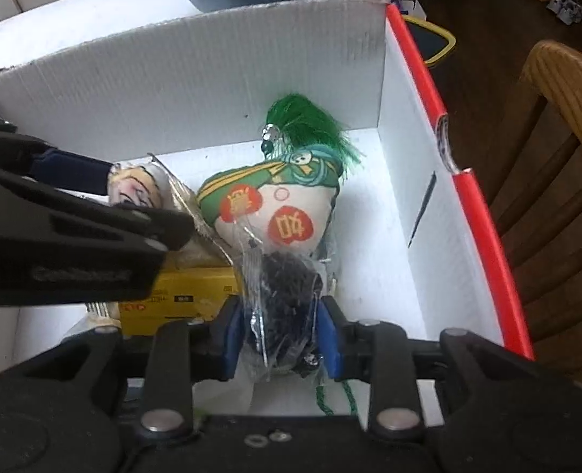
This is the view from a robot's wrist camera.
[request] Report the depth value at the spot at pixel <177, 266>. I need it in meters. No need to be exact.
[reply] About 0.20 meters.
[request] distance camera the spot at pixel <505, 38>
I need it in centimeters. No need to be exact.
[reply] About 147 centimeters.
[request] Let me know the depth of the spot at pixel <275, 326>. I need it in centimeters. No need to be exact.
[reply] About 13 centimeters.
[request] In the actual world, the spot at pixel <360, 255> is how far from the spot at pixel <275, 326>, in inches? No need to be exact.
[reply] About 5 inches.
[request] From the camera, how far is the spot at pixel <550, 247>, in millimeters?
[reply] About 972 millimeters.
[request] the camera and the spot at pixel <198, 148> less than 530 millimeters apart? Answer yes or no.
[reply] Yes.
